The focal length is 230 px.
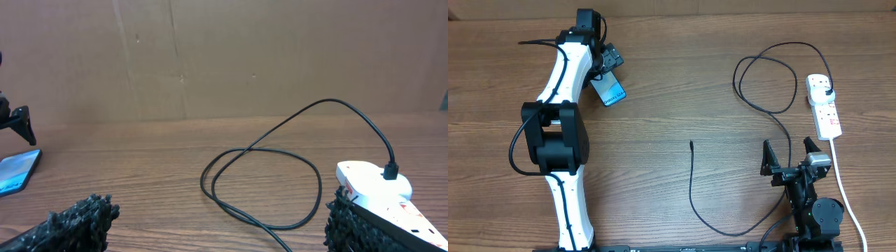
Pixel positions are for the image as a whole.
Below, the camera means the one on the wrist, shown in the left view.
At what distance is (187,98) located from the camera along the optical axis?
633mm

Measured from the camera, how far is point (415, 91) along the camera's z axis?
1.865 feet

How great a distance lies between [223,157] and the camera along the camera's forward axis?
46.2cm

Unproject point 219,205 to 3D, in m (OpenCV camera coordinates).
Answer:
(-0.004, 0.122, 0.344)

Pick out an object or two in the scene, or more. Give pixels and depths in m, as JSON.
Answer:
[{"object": "plain brown cardboard wall", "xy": [244, 57], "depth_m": 0.573}]

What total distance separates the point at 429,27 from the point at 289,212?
540mm

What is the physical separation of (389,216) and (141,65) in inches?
23.62

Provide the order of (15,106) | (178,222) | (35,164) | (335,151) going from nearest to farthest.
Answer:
(178,222)
(335,151)
(35,164)
(15,106)

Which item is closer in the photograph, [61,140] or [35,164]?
[35,164]

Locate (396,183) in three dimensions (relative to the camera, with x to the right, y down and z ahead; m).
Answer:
(0.213, 0.072, 0.275)

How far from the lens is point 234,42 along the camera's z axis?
56.1 cm

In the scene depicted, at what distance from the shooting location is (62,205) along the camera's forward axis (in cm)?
37.0

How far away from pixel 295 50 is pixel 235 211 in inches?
16.43

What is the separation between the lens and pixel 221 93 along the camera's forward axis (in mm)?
619

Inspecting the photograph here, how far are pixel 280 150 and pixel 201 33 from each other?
338 millimetres

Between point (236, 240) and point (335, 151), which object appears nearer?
point (236, 240)

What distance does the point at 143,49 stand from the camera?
58.8 centimetres

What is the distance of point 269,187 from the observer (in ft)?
1.220
